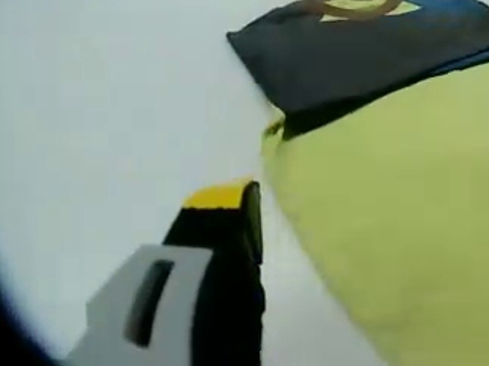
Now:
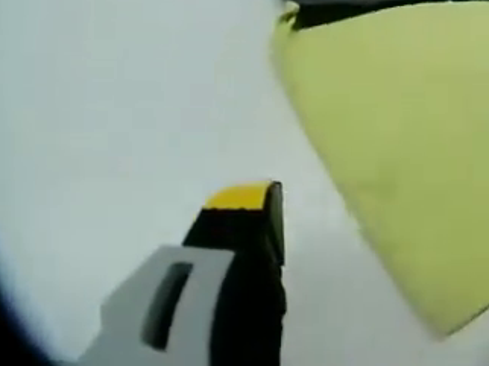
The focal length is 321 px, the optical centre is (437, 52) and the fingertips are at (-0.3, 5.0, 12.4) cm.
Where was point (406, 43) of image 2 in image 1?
[411, 137]
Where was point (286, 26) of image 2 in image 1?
[274, 139]
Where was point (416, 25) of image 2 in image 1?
[420, 106]
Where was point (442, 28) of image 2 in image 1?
[448, 104]
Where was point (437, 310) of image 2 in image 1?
out of view
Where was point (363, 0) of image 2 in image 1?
[358, 91]
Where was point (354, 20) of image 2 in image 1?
[351, 116]
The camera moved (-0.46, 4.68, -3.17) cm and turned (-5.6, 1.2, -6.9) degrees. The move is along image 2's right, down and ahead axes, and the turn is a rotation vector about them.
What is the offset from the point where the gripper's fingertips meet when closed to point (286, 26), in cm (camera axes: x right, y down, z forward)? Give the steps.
Match in image 1: (274, 139)
Lens distortion: too large to triangulate
Depth by eye ≈ 23.8 cm
Right of the camera ≈ -12.2 cm
Down from the camera ≈ -2.1 cm
From the fingertips = (right, down, depth) - fingertips = (-12.2, -2.1, 23.8) - (-0.3, 5.0, 12.4) = (-11.9, -7.1, 11.4) cm
Would the fingertips close on that exact spot? no
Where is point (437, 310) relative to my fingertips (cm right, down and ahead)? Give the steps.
Match in image 1: out of view, so can't triangulate
Depth by eye ≈ 12.0 cm
Right of the camera ≈ 0.0 cm
Down from the camera ≈ 12.8 cm
From the fingertips = (right, down, depth) - fingertips = (0.0, 12.8, 12.0) - (-0.3, 5.0, 12.4) = (0.3, 7.8, -0.4) cm
Would the fingertips close on that exact spot? no
